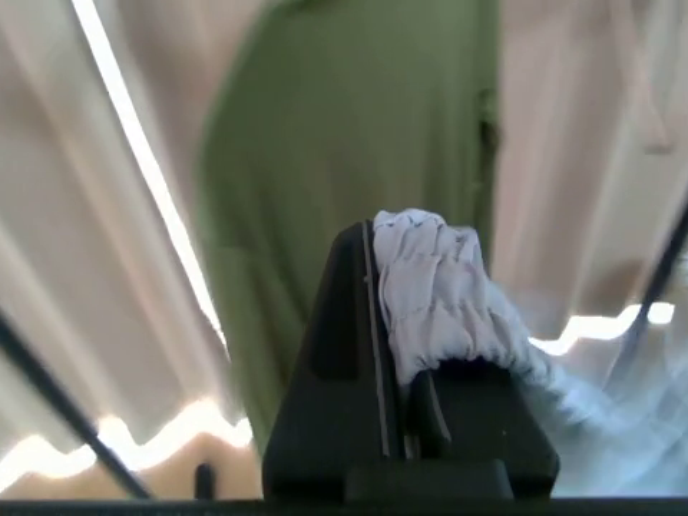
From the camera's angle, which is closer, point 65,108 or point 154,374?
point 65,108

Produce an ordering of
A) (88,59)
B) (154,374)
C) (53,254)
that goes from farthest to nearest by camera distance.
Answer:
(154,374) → (53,254) → (88,59)

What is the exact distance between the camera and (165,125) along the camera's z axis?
576 millimetres

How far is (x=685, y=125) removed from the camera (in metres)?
0.77

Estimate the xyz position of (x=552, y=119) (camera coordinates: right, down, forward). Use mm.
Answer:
(319, -212, 706)

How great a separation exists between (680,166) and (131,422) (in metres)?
1.16

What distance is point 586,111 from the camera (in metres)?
0.71

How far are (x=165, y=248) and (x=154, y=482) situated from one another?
613mm

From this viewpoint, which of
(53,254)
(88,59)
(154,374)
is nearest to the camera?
(88,59)

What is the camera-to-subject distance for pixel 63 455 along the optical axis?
0.99m

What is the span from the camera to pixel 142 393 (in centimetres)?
90.5

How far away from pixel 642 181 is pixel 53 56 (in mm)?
916

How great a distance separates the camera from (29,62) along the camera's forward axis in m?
0.50

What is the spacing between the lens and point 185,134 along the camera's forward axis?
0.59m

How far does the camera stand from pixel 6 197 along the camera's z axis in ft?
1.96

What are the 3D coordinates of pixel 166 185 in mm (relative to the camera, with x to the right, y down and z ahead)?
(-239, -98, 629)

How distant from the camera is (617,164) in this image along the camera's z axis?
2.582 ft

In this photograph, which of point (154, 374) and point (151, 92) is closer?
point (151, 92)

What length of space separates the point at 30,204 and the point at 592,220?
91.1 cm

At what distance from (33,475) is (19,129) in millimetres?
863

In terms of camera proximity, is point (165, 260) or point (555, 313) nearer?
point (165, 260)

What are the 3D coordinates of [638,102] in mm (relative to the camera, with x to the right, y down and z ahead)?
(460, -243, 717)

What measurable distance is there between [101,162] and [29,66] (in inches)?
4.99
